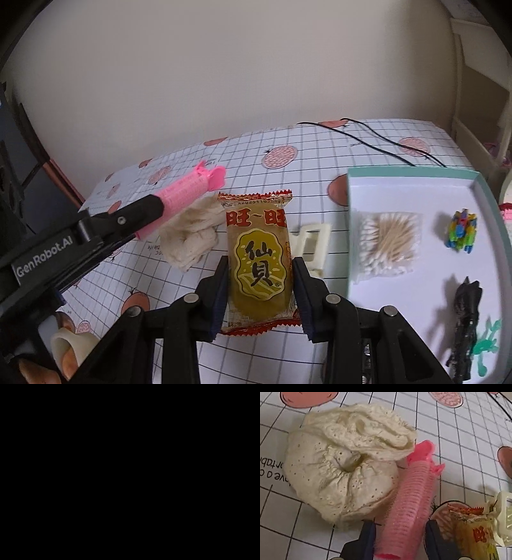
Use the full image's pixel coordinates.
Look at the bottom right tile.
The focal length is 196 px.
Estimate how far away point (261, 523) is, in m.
0.12
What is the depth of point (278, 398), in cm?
17.4
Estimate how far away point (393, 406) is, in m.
0.22
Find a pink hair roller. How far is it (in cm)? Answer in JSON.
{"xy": [410, 508], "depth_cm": 12.4}
